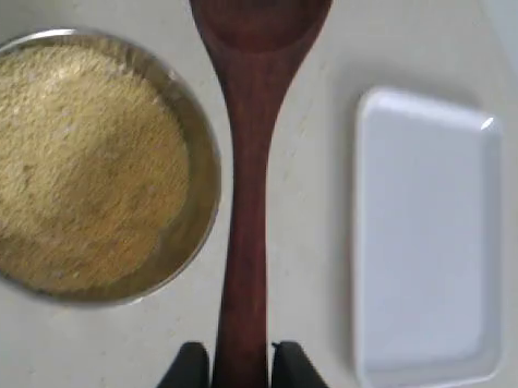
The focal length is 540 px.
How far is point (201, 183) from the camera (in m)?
0.303
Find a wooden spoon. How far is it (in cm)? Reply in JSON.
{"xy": [259, 40], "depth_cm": 12.6}
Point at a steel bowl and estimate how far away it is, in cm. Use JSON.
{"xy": [183, 239], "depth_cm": 29.9}
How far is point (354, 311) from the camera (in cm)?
43.2
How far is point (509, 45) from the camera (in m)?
0.540
